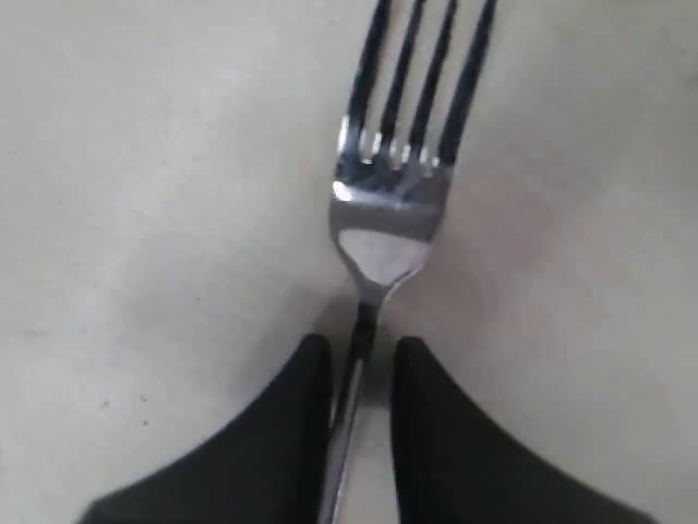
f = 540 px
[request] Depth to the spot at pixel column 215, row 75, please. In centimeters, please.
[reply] 11.8
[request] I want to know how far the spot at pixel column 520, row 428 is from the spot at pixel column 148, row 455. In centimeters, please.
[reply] 9.1
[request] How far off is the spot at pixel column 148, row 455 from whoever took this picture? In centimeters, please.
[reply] 13.3
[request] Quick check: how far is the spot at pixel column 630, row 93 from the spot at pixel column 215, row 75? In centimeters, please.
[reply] 9.2
